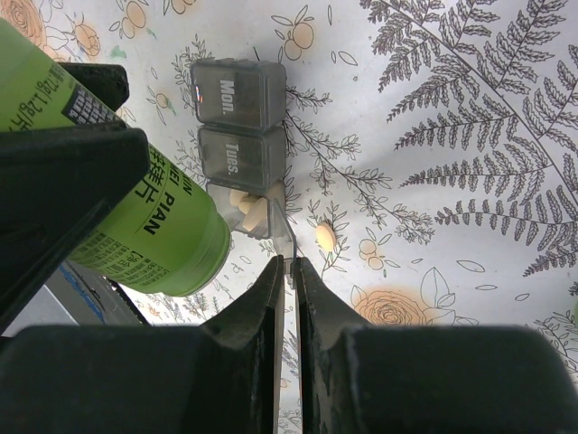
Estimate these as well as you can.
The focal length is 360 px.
Looking through the camera, the green bottle located at (163,241) is about five inches away.
To line up with the green bottle located at (163,241), the gripper must shift left.
Of the small beige pill located at (326,235) and the grey pill organizer located at (239,94), the fingers are closer to the small beige pill.
